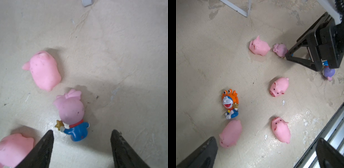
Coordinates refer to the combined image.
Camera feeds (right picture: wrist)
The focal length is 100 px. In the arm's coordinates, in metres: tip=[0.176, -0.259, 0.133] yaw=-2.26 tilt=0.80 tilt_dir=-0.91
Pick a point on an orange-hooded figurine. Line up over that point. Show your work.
Orange-hooded figurine: at (230, 103)
Going straight down, the gripper lands at: (253, 131)
Offset right in the image ≈ -0.047 m
Offset up in the image ≈ 0.048 m
Image right, in the arm's axes = (cos(yaw), sin(yaw)) = (cos(-2.26), sin(-2.26)) = (-0.636, -0.772)
Image up, in the arm's axes = (-sin(yaw), cos(yaw)) = (0.772, -0.636)
Move = offset right × image right + offset up × image up = -0.047 × (-0.636, -0.772) + 0.048 × (0.772, -0.636) = (0.067, 0.006) m
Target = tip + move = (0.176, -0.259) + (0.067, 0.006) = (0.243, -0.253) m
Distance to move = √(0.067² + 0.006²) = 0.067 m
Lined up before the move (within 0.02 m)? 0.067 ≥ 0.02, so no
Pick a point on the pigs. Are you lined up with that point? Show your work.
Pigs: at (279, 87)
Going straight down, the gripper lands at: (253, 131)
Offset right in the image ≈ 0.048 m
Offset up in the image ≈ 0.083 m
Image right, in the arm's axes = (cos(yaw), sin(yaw)) = (cos(-2.26), sin(-2.26)) = (-0.636, -0.772)
Image up, in the arm's axes = (-sin(yaw), cos(yaw)) = (0.772, -0.636)
Move = offset right × image right + offset up × image up = 0.048 × (-0.636, -0.772) + 0.083 × (0.772, -0.636) = (0.034, -0.090) m
Target = tip + move = (0.176, -0.259) + (0.034, -0.090) = (0.210, -0.349) m
Distance to move = √(0.034² + (-0.090)²) = 0.096 m
Lined up (within 0.02 m)? 0.096 ≥ 0.02, so no
